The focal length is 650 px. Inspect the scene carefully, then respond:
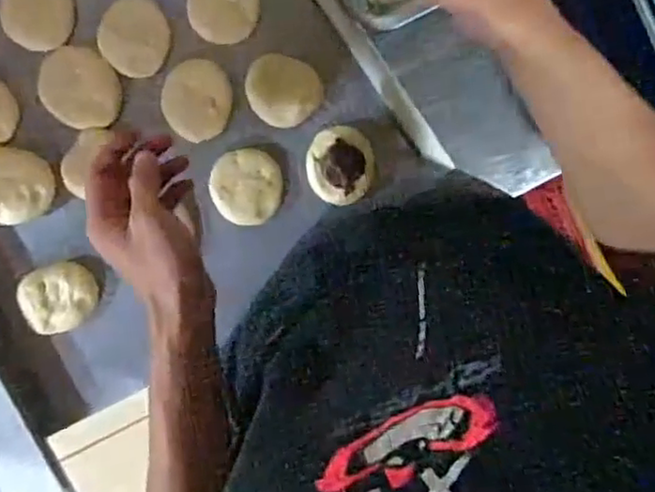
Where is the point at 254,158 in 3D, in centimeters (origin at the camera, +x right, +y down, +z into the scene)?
(-7.0, -8.6, 62.0)

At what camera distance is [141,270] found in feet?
1.458

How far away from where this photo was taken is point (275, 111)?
0.606 metres

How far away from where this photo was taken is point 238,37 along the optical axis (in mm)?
604

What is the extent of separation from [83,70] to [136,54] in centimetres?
5.2

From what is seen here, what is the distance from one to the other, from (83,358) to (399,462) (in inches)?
18.23

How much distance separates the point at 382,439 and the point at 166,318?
210 millimetres

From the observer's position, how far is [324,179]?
621mm

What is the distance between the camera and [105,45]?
597mm

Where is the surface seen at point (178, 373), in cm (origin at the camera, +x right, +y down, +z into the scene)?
(-9.8, 8.1, 44.1)

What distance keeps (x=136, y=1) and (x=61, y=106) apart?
0.122 metres

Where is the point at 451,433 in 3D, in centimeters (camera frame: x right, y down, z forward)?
(4.8, 7.1, 26.0)

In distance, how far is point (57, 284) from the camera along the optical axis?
2.030 ft

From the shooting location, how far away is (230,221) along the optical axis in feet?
2.048

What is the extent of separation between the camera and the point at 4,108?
600 mm

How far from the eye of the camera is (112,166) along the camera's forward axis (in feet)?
1.529
